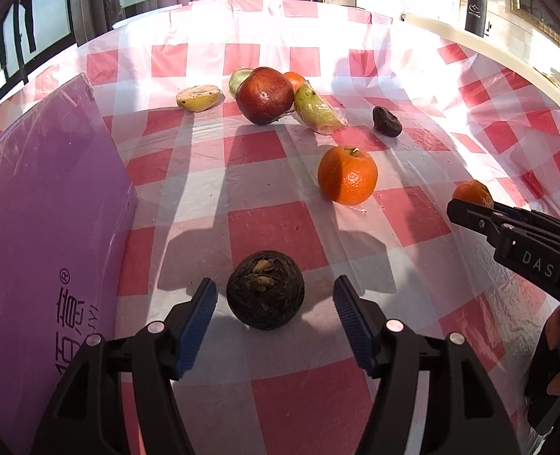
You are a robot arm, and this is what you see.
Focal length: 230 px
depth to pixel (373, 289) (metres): 0.125
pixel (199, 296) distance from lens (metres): 0.092
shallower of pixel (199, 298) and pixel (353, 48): pixel (199, 298)
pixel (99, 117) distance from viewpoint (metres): 0.106
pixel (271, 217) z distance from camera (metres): 0.158
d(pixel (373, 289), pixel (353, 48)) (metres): 0.398
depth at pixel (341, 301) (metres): 0.099
